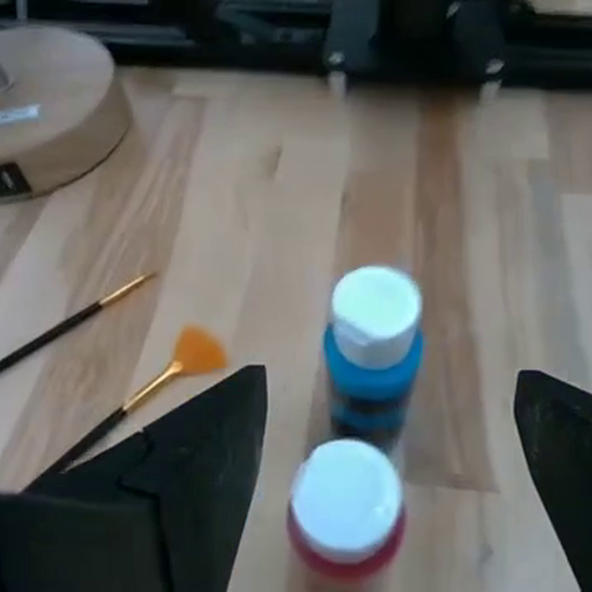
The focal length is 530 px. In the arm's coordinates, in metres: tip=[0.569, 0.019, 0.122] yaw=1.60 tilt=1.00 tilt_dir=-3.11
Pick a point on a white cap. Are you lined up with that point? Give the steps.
White cap: at (346, 502)
Spot straight below the gripper: (386, 447)
Offset right in the image ≈ -0.009 m
Offset up in the image ≈ -0.013 m
Image right, in the arm's axes = (cos(yaw), sin(yaw)) = (cos(1.60), sin(1.60)) = (-0.029, 1.000)
Image up, in the arm's axes = (-sin(yaw), cos(yaw)) = (-1.000, -0.029)
Move = offset right × image right + offset up × image up = -0.009 × (-0.029, 1.000) + (-0.013) × (-1.000, -0.029) = (0.013, -0.009) m
New position = tip + move = (0.569, 0.019) + (0.013, -0.009) = (0.582, 0.010) m
Distance to move = √(0.013² + (-0.009)²) = 0.016 m
Lined up (within 0.02 m)? 0.016 < 0.02, so yes
